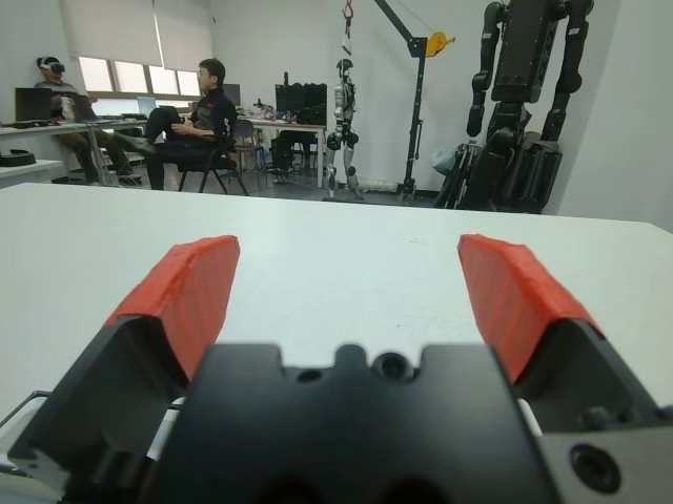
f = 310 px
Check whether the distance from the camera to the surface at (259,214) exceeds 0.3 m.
yes
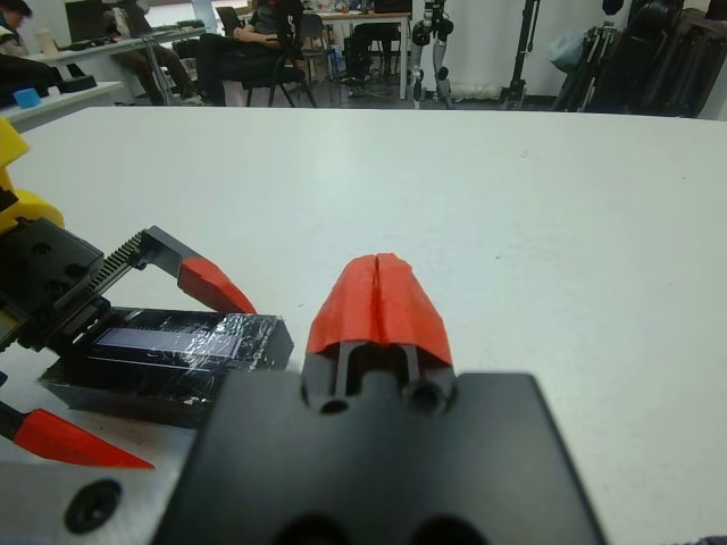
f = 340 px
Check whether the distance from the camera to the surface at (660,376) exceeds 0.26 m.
no
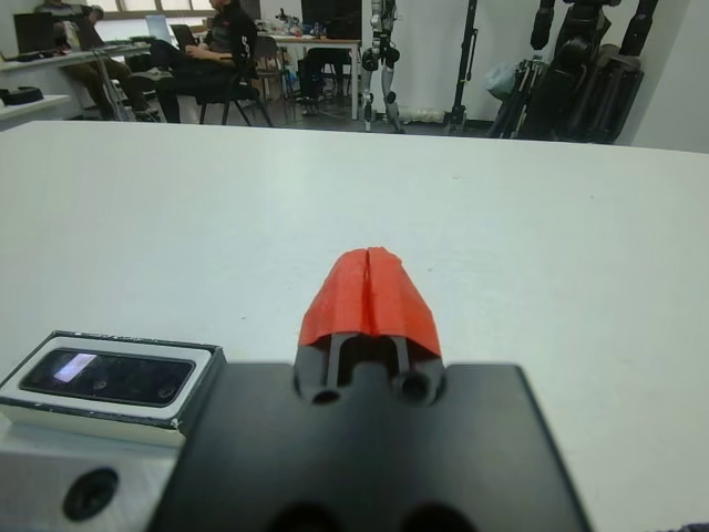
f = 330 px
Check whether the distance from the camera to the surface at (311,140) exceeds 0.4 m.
yes
